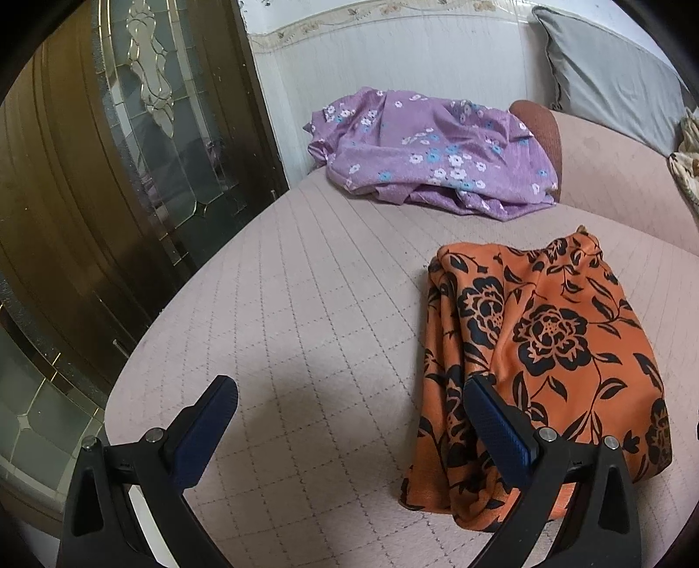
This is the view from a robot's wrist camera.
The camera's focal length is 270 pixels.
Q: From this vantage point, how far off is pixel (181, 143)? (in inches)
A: 22.2
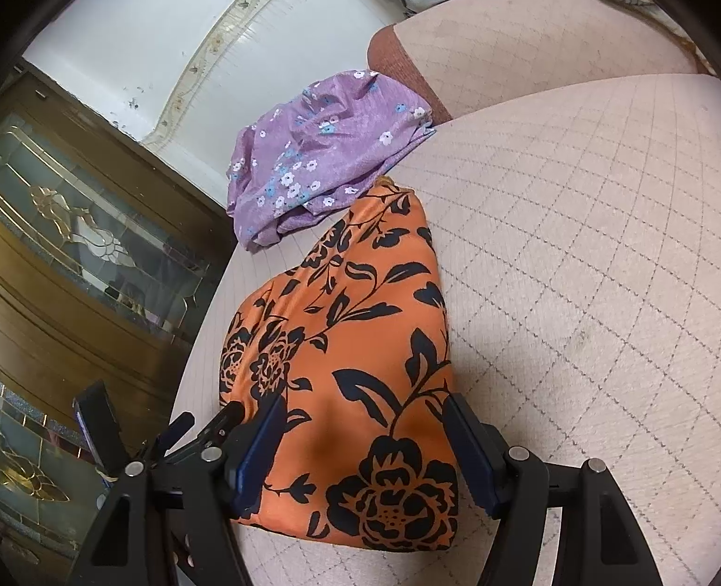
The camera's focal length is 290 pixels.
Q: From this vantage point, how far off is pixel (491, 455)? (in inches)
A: 2.6
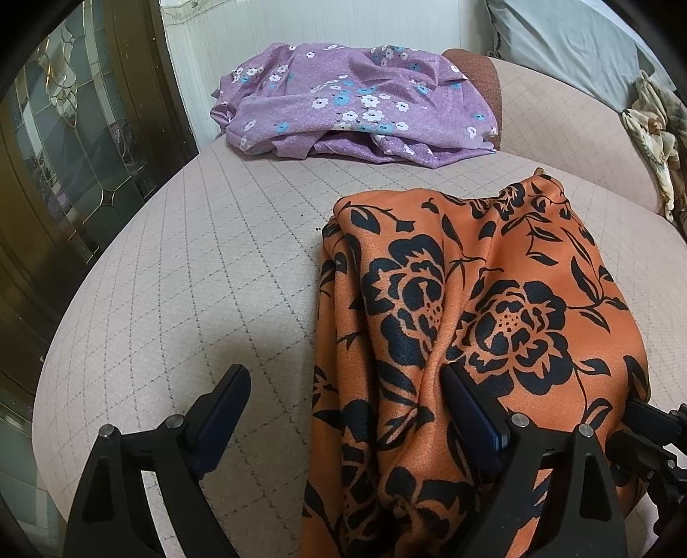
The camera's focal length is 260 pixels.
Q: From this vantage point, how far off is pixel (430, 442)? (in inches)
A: 3.0
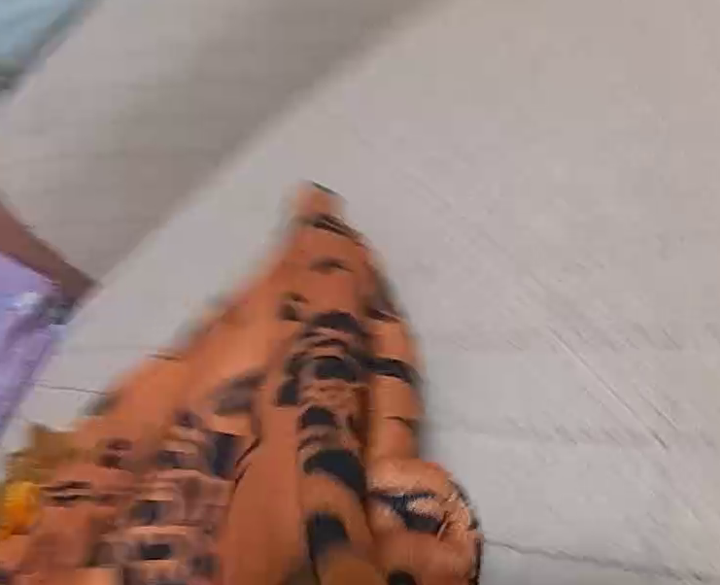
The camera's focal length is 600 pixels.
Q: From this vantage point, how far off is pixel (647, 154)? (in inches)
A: 7.9
